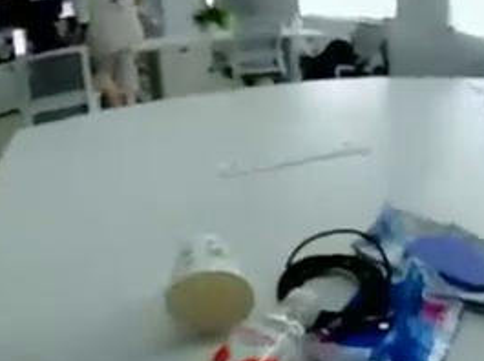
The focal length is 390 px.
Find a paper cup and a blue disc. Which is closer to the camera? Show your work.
Paper cup: at (209, 292), depth ≈ 31.9 cm
Blue disc: at (452, 256), depth ≈ 38.1 cm
Depths: 31.9 < 38.1
Closer to the camera: paper cup
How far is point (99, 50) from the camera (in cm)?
230.9
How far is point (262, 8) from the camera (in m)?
4.771
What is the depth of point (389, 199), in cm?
52.6
